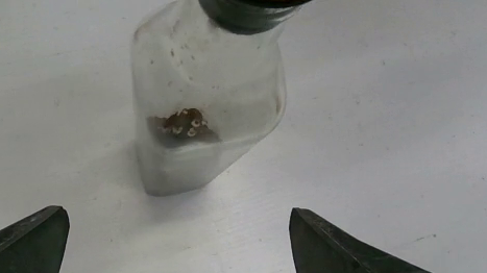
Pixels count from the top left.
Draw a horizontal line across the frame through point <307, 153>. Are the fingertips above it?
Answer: No.
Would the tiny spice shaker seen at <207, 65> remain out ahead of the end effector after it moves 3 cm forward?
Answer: No
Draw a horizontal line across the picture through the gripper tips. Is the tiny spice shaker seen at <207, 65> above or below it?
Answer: The tiny spice shaker seen at <207, 65> appears above the gripper tips in the picture.
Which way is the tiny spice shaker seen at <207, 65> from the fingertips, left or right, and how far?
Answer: Just about 1.0 cm to the right.
